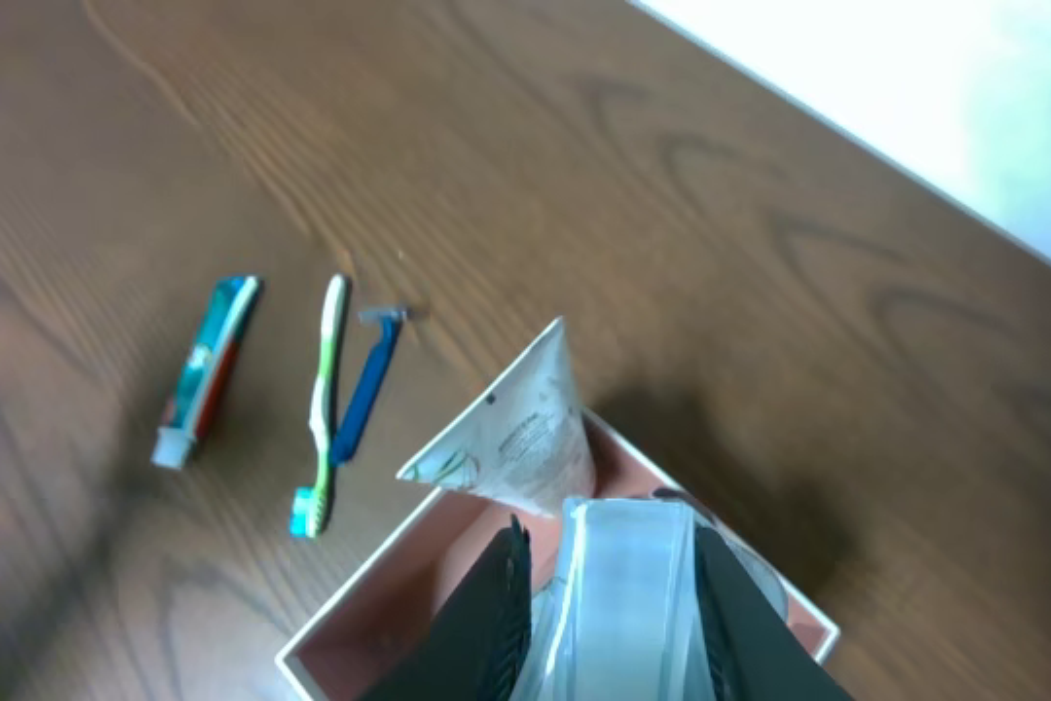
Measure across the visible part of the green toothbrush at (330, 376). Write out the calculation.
True size ~ 18.3 cm
Opposite edges: (306, 536), (346, 280)
Size in pixels = sqrt((346 - 306)**2 + (536 - 280)**2) = 259 px
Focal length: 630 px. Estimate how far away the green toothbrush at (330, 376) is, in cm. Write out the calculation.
Distance from the camera = focal length * true size / size in pixels = 630 * 18.3 / 259 = 44.5 cm
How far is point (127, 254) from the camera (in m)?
0.497
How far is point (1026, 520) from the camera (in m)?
0.388
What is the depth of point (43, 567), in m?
0.412
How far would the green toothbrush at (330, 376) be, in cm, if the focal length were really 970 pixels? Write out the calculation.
Distance from the camera = focal length * true size / size in pixels = 970 * 18.3 / 259 = 68.5 cm
